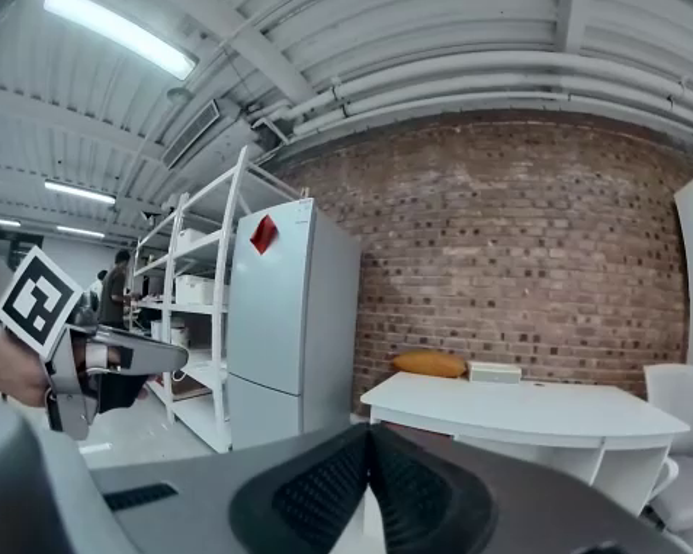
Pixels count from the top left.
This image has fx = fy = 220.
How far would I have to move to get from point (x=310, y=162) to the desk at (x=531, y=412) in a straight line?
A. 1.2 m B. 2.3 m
B.

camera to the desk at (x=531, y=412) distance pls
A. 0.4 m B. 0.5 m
B.

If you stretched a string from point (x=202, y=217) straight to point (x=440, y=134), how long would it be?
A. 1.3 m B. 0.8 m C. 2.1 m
C.

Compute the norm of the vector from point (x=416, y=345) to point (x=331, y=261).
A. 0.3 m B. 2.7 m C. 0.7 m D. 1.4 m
C.

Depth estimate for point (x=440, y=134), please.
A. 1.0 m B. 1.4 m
B.

